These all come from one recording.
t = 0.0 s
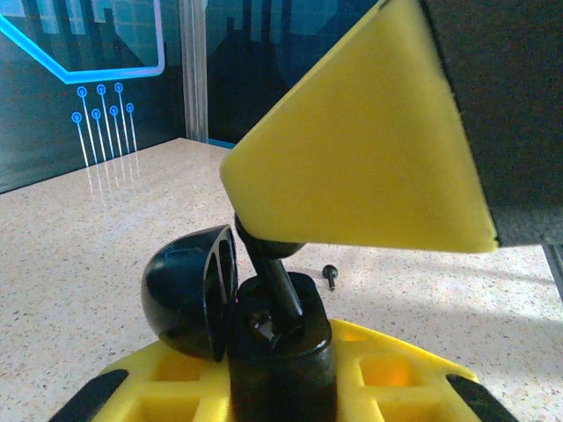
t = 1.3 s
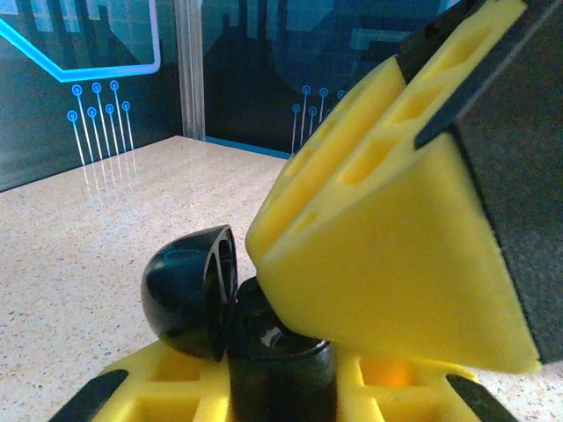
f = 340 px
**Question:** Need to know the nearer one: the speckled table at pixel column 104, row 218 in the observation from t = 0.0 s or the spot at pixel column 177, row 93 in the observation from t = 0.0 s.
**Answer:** the speckled table at pixel column 104, row 218 in the observation from t = 0.0 s

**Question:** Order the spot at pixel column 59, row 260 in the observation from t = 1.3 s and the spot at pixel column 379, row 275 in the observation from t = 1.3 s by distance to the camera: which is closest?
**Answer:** the spot at pixel column 379, row 275 in the observation from t = 1.3 s

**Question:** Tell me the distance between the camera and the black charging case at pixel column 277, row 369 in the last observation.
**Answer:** 5.6 cm

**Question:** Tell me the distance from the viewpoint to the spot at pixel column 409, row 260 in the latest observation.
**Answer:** 4.5 cm

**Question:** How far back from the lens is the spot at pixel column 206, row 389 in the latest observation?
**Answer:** 5.5 cm

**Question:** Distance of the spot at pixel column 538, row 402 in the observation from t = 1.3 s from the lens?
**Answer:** 24.9 cm

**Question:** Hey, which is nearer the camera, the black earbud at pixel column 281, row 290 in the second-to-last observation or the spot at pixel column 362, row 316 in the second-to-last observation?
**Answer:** the black earbud at pixel column 281, row 290 in the second-to-last observation

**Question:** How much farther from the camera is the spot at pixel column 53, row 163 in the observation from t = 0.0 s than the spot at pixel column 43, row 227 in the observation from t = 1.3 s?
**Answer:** 13.3 cm

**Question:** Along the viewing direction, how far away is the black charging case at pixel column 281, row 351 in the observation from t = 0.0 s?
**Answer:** 5.7 cm

